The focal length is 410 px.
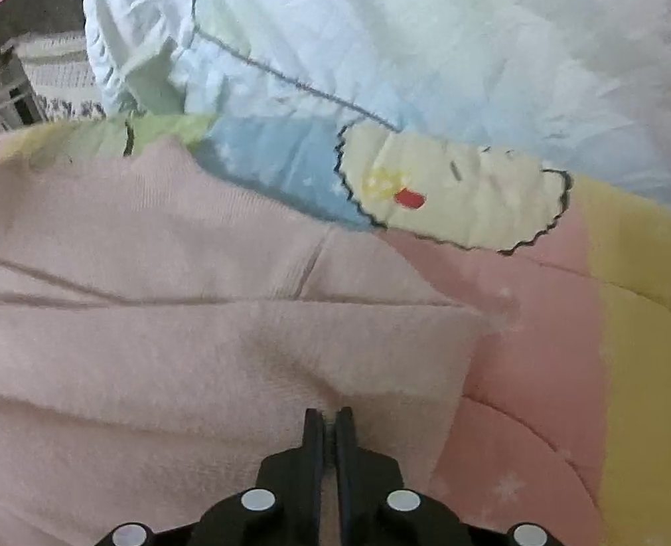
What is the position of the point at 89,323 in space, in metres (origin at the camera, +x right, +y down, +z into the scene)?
(-0.103, 0.019, 0.149)

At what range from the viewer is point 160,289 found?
0.534 ft

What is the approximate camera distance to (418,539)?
0.061 metres

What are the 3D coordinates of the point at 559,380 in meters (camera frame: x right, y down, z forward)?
(0.093, 0.042, 0.147)

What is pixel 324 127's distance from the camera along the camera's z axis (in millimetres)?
238

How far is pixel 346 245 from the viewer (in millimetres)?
166

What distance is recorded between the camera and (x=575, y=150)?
0.931 ft

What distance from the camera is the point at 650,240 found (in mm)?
191

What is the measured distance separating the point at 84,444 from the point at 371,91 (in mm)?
337

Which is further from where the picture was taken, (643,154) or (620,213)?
(643,154)

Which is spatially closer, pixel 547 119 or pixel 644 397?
pixel 644 397

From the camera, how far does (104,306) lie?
158 millimetres

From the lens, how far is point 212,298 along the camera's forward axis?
15.9 centimetres

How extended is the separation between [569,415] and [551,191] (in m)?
0.128

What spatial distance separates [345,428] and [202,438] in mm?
51

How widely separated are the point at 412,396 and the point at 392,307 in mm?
33

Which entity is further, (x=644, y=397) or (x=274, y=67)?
(x=274, y=67)

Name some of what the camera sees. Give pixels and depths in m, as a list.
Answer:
- blanket [654, 360]: 0.149 m
- quilt [455, 14]: 0.254 m
- garment [109, 373]: 0.135 m
